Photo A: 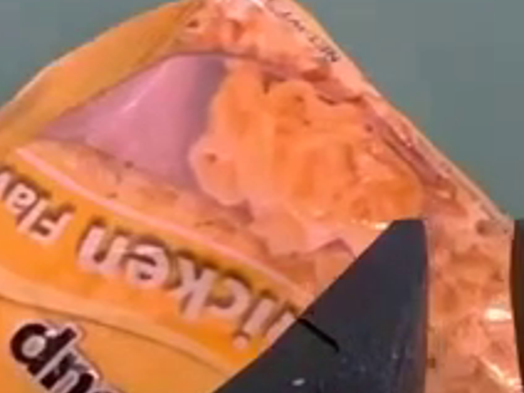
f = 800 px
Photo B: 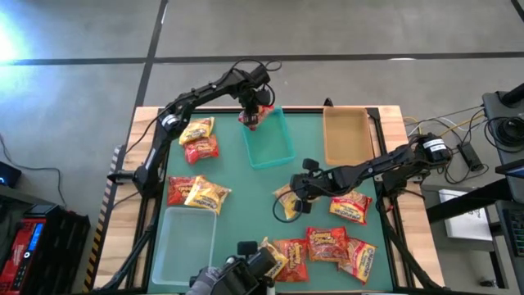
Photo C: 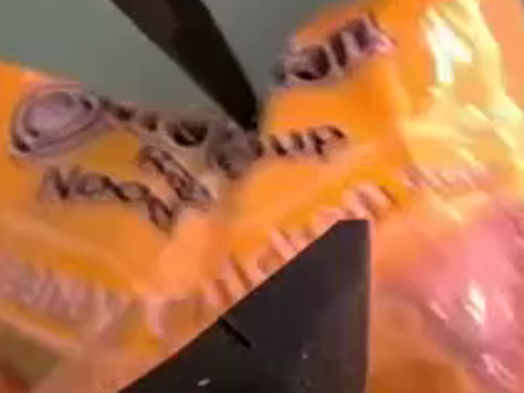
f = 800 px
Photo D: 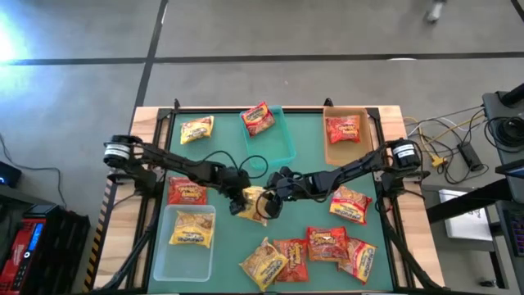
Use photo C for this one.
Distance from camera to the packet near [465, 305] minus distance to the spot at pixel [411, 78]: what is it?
about -2.3 cm
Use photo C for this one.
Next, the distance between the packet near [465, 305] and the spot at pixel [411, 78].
about 4.7 cm
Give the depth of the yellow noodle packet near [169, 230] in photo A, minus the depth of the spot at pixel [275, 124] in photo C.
-2.7 cm
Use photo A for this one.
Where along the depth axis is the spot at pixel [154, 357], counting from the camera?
about 12.7 cm
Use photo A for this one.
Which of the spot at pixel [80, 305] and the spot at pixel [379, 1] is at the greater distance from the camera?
the spot at pixel [379, 1]
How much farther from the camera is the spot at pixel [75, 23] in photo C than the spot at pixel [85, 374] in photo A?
11.6 cm
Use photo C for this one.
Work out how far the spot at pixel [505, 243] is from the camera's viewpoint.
about 13.6 cm
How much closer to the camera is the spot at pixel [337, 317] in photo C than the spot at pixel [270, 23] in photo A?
6.5 cm
